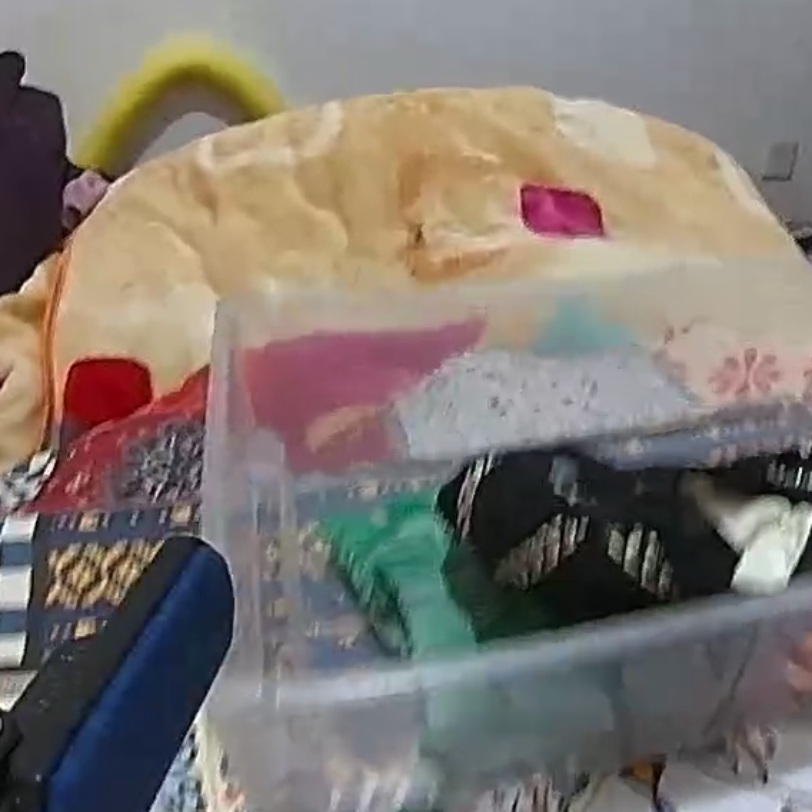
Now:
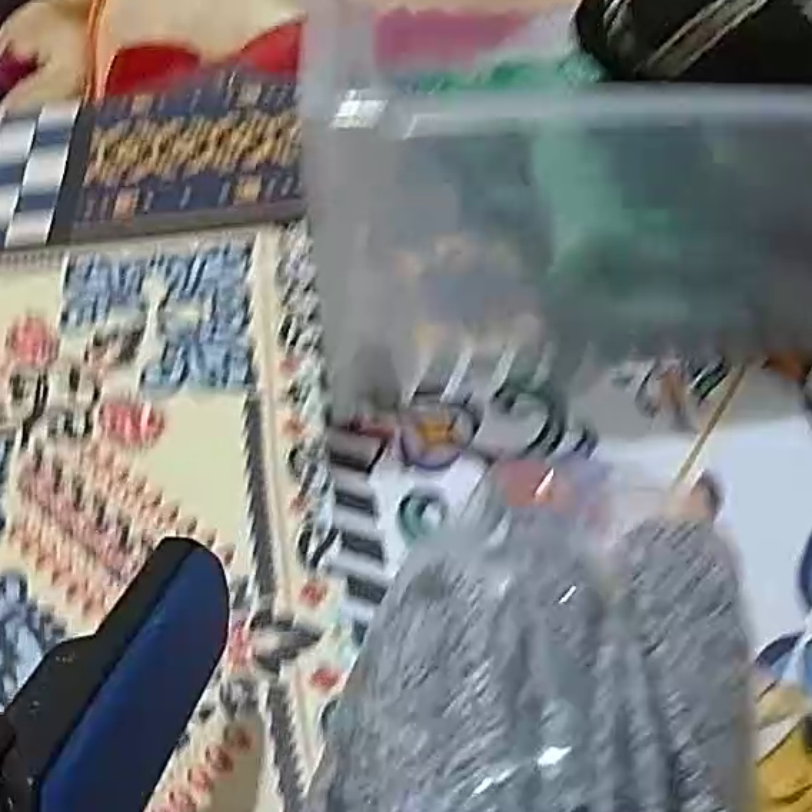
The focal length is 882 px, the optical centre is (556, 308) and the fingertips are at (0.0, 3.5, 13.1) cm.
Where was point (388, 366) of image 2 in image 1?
[309, 794]
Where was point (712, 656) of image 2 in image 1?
out of view
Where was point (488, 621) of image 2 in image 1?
out of view
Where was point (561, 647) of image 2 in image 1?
out of view
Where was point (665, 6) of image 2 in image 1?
[499, 529]
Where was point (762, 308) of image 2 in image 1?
[623, 720]
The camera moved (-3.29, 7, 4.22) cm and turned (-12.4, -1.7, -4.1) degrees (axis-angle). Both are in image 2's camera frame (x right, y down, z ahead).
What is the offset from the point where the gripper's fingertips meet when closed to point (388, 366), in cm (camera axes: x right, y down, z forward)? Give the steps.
Match in image 1: (309, 794)
Lens distortion: too large to triangulate
Estimated depth: about 18.0 cm
Right of the camera = (x - centre x) * depth / focal length = (388 - 556) * 18.0 / 882 = -3.4 cm
Down from the camera = (y - centre y) * depth / focal length = (366 - 308) * 18.0 / 882 = 1.2 cm
Offset = (right, down, depth) - fingertips = (-3.4, 1.2, 18.0) - (0.0, 3.5, 13.1) = (-3.4, -2.3, 4.9) cm
Would closing now pinch that exact spot? no
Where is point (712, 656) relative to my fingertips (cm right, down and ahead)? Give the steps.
Match in image 1: out of view, so can't triangulate
Estimated depth: about 12.5 cm
Right of the camera: about 2.4 cm
Down from the camera: about 5.3 cm
Offset = (right, down, depth) - fingertips = (2.4, 5.3, 12.5) - (0.0, 3.5, 13.1) = (2.4, 1.8, -0.6) cm
Would closing now pinch that exact spot? maybe
